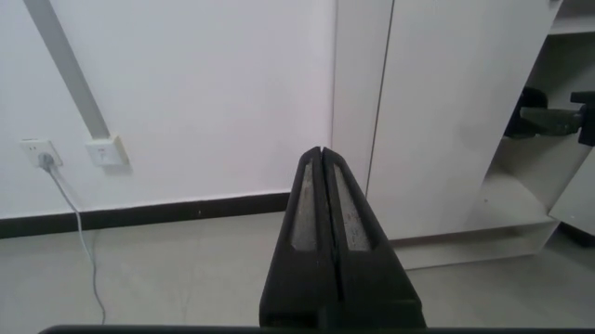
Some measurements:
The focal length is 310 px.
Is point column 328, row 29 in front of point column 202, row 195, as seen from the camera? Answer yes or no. Yes
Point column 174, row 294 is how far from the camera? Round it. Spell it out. Thirty inches
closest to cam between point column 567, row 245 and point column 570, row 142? Point column 570, row 142
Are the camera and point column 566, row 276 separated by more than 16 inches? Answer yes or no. Yes
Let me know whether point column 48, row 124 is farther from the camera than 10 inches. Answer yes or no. Yes
